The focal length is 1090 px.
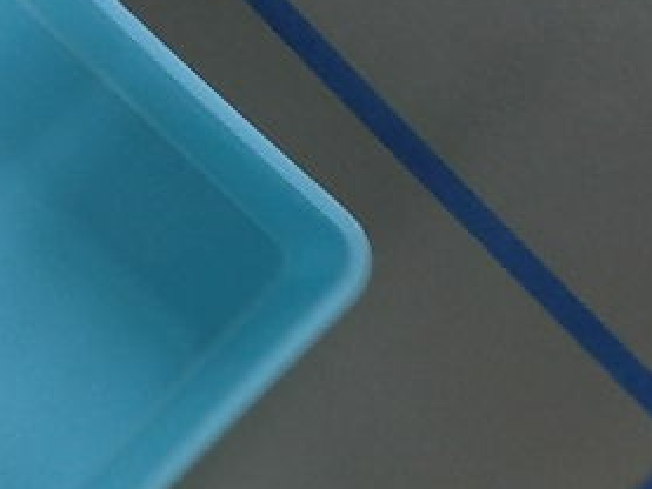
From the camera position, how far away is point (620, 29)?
37.7cm

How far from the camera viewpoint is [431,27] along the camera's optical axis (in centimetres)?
37.1

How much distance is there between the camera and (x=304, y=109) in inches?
14.44

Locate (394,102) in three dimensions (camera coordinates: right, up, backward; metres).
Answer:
(0.022, 0.048, -0.370)

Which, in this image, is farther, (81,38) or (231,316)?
(231,316)

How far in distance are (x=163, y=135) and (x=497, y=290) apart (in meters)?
0.123

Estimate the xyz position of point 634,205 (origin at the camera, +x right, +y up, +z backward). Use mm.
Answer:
(102, 13, -377)

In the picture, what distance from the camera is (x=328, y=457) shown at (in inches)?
14.47

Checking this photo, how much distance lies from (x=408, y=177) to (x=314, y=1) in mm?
67

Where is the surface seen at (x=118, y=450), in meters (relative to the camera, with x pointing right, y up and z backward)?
(-0.069, -0.069, -0.356)

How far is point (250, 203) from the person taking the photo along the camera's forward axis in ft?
1.134

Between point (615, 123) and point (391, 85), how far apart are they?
76 millimetres

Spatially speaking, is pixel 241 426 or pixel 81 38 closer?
pixel 81 38

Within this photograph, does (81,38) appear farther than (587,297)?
No

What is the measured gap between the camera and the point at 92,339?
1.169ft

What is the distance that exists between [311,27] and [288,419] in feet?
0.434

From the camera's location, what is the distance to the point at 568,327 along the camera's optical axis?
1.230 feet

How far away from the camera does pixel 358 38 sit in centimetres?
36.9

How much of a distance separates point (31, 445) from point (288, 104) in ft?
0.470

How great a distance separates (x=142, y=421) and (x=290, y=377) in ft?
0.171

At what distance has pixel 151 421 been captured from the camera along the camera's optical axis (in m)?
0.357
